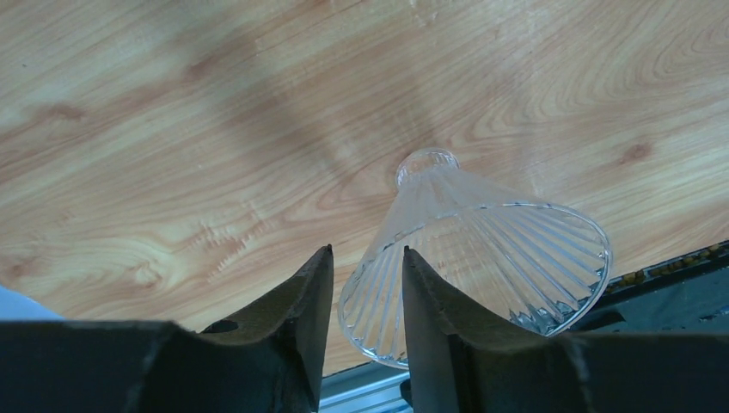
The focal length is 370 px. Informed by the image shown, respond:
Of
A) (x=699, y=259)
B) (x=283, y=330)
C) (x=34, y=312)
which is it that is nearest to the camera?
(x=283, y=330)

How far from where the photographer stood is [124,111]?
5.98 inches

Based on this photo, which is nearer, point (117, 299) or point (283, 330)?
point (283, 330)

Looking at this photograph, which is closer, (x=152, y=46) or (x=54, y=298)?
(x=152, y=46)

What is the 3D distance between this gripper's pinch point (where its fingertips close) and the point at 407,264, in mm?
29

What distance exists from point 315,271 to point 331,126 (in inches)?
3.14

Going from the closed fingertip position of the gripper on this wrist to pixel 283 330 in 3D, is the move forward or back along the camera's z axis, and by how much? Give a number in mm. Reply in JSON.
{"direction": "back", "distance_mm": 80}

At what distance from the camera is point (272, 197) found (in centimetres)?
18.9

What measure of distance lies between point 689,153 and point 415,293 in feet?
0.664

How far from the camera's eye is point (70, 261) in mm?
199

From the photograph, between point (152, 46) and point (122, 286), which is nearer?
point (152, 46)

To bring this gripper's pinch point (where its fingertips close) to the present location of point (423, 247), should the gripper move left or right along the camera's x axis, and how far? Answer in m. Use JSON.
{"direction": "right", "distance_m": 0.032}

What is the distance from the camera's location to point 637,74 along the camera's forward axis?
16.9 cm

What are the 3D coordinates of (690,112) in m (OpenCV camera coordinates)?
(0.162, -0.050, 0.187)

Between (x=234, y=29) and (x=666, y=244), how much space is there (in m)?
0.296

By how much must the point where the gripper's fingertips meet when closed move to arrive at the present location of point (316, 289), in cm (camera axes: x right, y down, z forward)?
(-1.3, 0.4, -5.0)

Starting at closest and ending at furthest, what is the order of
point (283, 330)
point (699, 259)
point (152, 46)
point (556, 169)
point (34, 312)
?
point (283, 330) → point (152, 46) → point (556, 169) → point (34, 312) → point (699, 259)

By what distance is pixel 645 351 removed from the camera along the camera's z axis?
0.033 meters

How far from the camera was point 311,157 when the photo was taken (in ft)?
0.581

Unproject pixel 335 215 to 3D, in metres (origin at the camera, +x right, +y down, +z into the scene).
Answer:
(-0.019, 0.003, 0.202)

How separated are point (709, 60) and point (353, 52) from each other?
0.539 feet

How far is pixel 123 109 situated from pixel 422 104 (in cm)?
12.6

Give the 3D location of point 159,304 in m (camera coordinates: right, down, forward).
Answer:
(-0.132, 0.059, 0.230)

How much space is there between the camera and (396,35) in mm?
146

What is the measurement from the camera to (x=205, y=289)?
0.227 metres

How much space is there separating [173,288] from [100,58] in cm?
13.5

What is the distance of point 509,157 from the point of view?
0.626 feet
